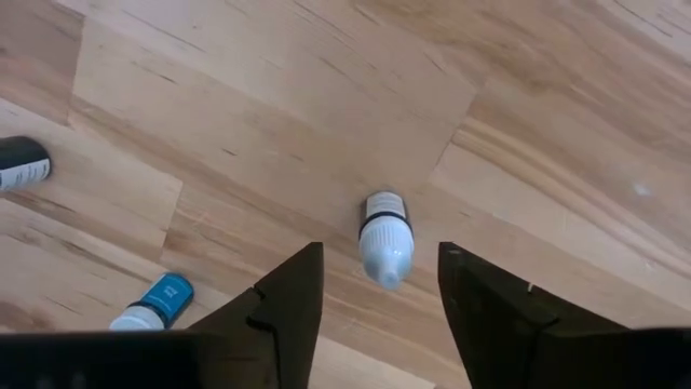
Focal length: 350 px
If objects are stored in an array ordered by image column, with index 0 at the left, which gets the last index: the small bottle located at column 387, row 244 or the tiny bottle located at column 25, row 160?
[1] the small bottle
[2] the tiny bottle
[1]
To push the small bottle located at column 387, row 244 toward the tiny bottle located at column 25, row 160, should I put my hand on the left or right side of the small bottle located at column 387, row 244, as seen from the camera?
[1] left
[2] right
[2]
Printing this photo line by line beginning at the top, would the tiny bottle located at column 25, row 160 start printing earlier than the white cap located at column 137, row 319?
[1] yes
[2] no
[1]
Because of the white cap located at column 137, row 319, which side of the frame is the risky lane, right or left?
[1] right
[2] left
[2]
